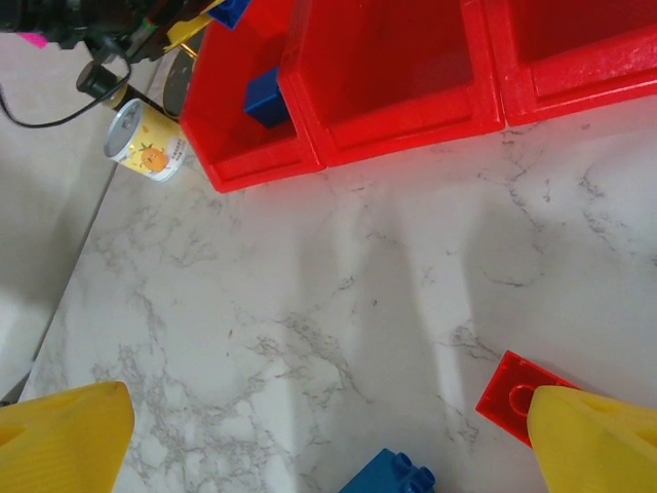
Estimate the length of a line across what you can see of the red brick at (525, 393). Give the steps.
Actual size: about 3.2 cm
Opposite edges: (503, 428), (543, 367)
Size in the image = sqrt((543 - 503)^2 + (428 - 367)^2) = 73 px
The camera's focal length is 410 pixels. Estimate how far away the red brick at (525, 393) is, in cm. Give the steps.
Distance = focal length * actual size / size in the image = 410 * 3.2 / 73 = 18.0 cm
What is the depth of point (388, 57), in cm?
31.4
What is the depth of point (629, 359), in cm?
17.5
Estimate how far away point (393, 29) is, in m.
0.321
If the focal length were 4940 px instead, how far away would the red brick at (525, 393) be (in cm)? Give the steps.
Distance = focal length * actual size / size in the image = 4940 * 3.2 / 73 = 216.5 cm
